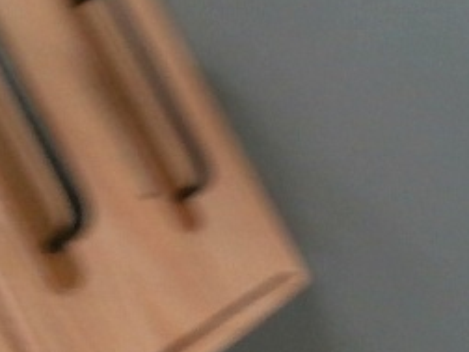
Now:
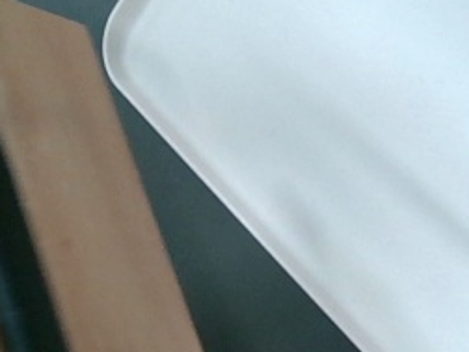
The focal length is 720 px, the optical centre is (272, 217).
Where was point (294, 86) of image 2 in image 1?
out of view
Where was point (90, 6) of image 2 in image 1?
out of view
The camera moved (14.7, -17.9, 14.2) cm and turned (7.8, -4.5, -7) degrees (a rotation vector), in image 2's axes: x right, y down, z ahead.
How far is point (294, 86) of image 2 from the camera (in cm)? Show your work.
Match in image 1: out of view, so can't triangulate
Depth ≈ 39.9 cm
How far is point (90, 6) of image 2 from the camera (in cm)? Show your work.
Match in image 1: out of view, so can't triangulate
Depth ≈ 46.2 cm
